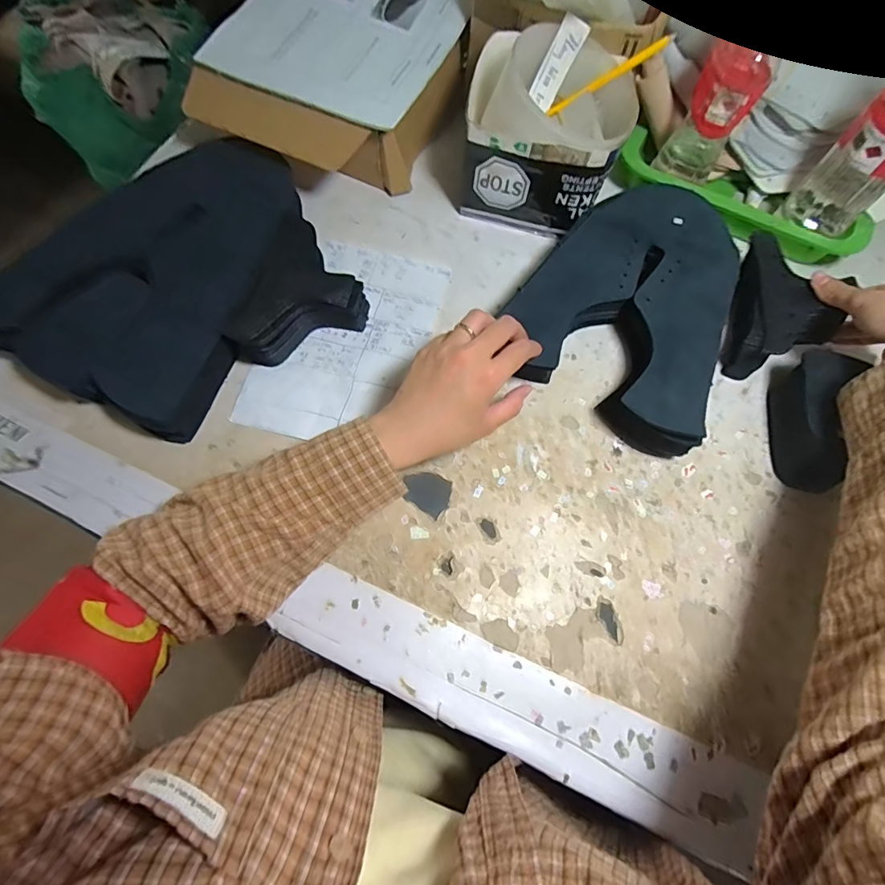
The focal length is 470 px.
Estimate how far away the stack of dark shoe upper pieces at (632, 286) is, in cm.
43.3
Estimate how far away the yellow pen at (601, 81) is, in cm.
43.4
